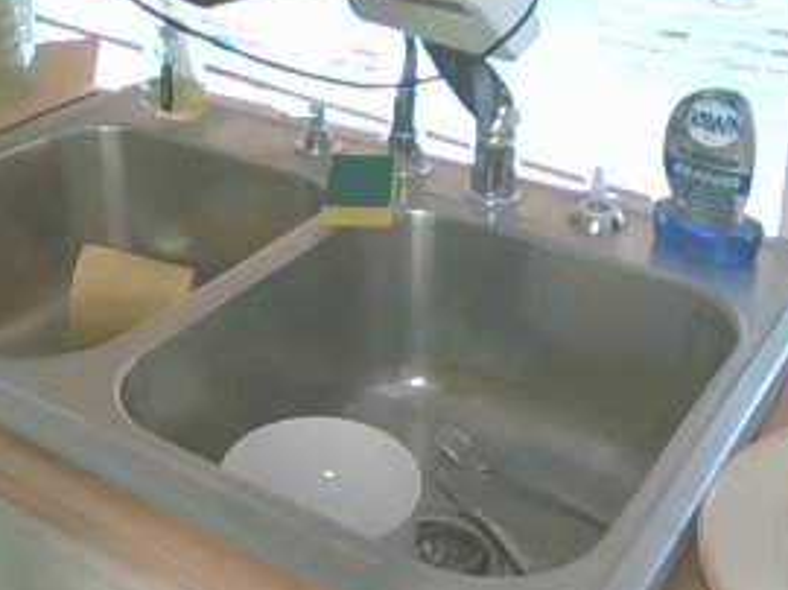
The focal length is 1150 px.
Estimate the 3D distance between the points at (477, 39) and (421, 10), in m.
0.058
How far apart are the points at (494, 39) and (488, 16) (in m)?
0.021
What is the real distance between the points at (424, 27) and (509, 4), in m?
0.101
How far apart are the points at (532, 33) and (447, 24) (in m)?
0.069
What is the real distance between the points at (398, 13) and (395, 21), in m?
0.016
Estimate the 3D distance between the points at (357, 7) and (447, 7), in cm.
13.2
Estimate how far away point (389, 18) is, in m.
0.939
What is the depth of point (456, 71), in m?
0.934
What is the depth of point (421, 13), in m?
0.889
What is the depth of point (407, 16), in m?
0.911
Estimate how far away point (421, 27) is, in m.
0.907
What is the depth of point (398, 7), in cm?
91.2
